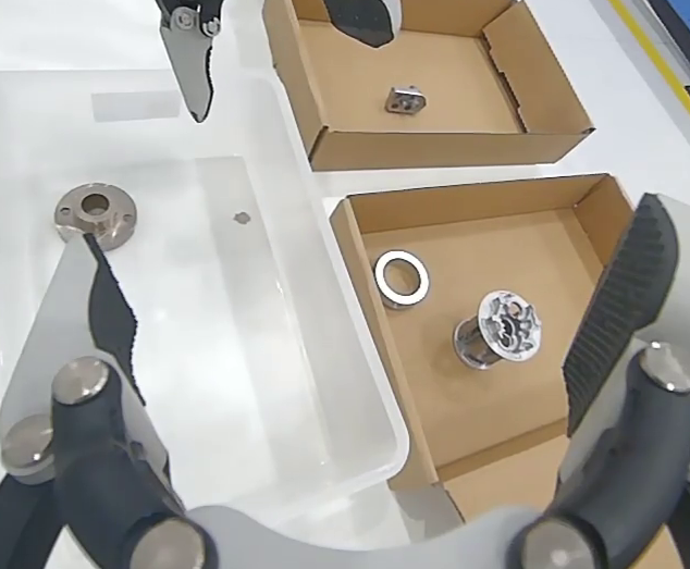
distance from camera to the spot at pixel (630,474)? Use inches. Leave out the unit.
2.7
Compute the depth of the spot at pixel (22,305) in camera coordinates. Use inches. Leave out the unit.
14.1
For the spot at pixel (500,0) and the spot at pixel (31,546), whose distance to the camera is larger?
spot at pixel (500,0)
